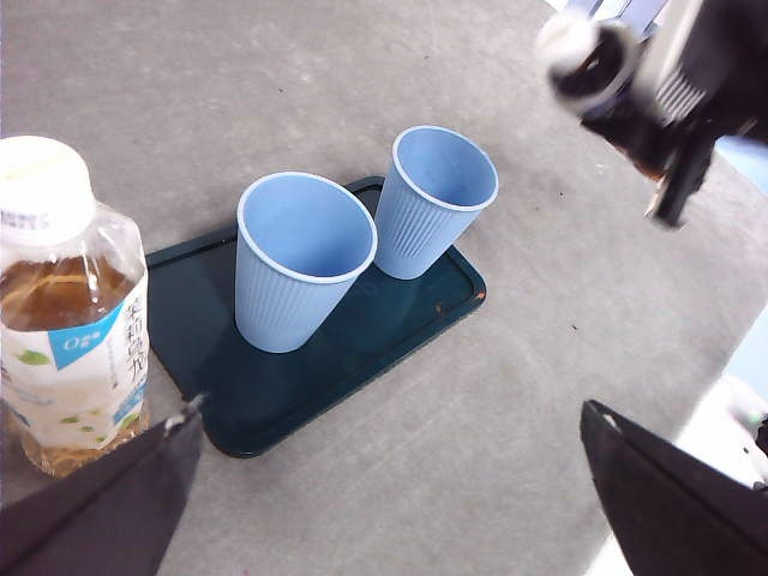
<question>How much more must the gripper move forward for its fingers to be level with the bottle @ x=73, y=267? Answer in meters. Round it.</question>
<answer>0.06 meters</answer>
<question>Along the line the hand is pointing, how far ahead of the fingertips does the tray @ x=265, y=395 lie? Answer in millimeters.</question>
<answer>214 millimeters</answer>
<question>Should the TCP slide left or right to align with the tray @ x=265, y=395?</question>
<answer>left</answer>
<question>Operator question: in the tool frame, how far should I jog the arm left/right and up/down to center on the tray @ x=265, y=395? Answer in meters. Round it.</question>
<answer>left 0.09 meters, then down 0.12 meters</answer>
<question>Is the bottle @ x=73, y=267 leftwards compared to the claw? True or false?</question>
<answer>true</answer>
